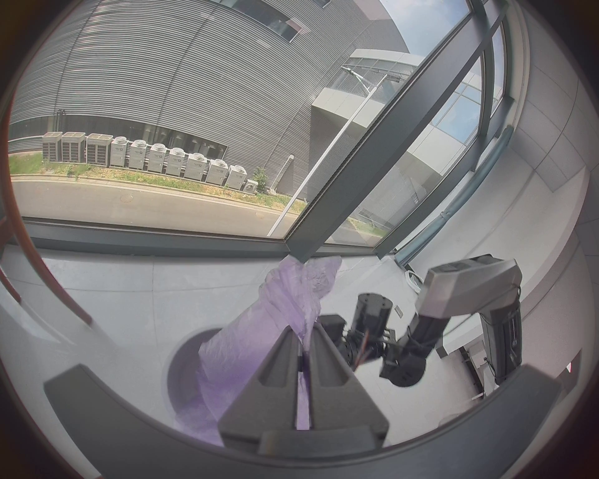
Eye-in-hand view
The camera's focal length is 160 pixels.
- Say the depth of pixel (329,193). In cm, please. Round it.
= 71
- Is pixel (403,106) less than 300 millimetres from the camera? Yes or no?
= No
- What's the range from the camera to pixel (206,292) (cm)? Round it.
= 50
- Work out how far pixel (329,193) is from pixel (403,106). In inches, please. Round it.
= 19
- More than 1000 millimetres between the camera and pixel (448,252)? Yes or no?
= Yes
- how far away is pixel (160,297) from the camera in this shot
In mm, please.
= 389
